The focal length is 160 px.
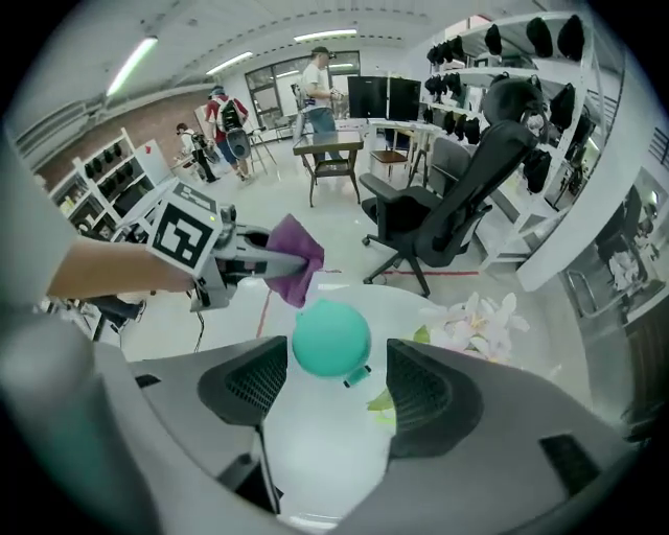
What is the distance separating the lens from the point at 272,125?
14.780ft

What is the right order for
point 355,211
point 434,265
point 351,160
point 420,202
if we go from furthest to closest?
point 355,211
point 351,160
point 420,202
point 434,265

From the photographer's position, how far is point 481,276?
105.9 cm

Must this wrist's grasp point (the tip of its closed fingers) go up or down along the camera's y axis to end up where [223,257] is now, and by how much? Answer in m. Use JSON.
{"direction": "up", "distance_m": 0.057}

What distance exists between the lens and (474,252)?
1.205m

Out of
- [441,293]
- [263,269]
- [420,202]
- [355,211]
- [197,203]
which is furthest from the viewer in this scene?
[355,211]

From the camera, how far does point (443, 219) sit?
527mm

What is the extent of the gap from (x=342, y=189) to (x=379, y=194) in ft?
4.953

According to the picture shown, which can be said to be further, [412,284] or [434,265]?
[412,284]

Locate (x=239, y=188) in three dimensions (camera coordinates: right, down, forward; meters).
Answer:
(-1.742, -1.319, 2.478)

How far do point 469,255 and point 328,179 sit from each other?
80.46 inches

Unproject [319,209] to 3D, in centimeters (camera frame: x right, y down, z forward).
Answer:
(-18.8, -58.9, 174.9)

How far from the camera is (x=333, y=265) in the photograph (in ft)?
4.106

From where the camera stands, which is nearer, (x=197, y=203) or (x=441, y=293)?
(x=197, y=203)

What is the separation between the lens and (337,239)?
56.17 inches

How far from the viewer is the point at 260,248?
0.195 m

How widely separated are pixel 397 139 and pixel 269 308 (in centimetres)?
242.0

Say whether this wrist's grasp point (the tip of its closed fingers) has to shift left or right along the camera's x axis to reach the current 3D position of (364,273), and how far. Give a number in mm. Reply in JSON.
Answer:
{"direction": "right", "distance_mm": 221}

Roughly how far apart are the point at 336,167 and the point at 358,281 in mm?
1288

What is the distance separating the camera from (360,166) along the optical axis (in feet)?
7.919

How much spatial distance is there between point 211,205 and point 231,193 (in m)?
3.050

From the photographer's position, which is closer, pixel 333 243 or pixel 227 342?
pixel 227 342

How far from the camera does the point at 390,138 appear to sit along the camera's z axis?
1.877 m

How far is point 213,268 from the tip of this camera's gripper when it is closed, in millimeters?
141

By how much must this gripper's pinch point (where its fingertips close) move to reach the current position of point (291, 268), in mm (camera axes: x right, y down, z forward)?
(-53, -44, 102)

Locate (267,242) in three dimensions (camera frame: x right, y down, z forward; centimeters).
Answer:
(-10.8, -2.9, 23.8)

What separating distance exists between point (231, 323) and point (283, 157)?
3.677m
